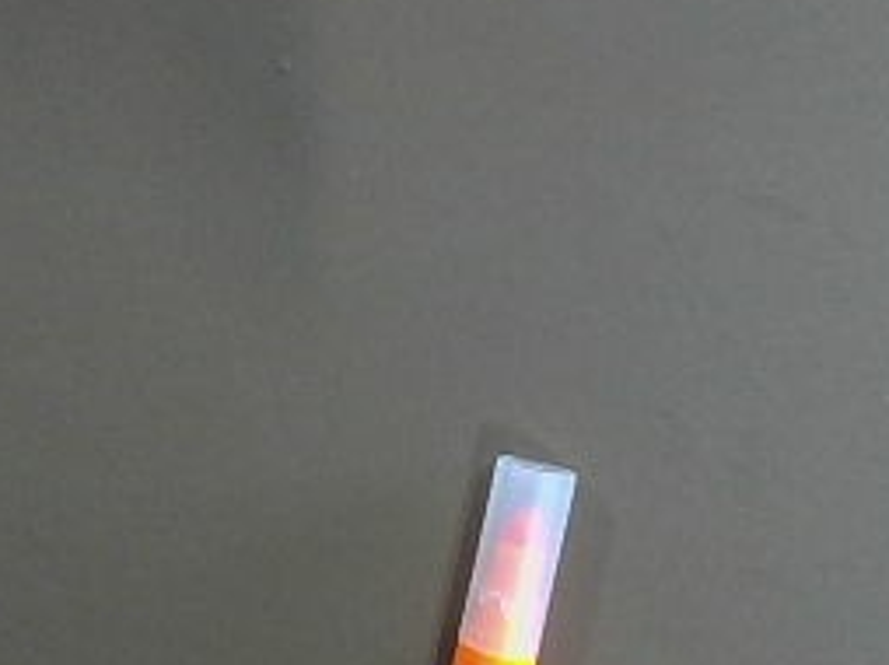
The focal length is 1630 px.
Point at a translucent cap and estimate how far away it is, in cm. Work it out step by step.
Position in the image: (530, 495)
Edge pixels: (495, 651), (538, 464)
Size in the image = √((538 - 495)² + (651 - 464)²) = 192 px
Physical size ≈ 3.6 cm
Depth = focal length × physical size / size in the image = 1630 × 3.6 / 192 = 30.6 cm
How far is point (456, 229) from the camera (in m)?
0.31
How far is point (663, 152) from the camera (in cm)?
31.5
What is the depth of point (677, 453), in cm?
31.6
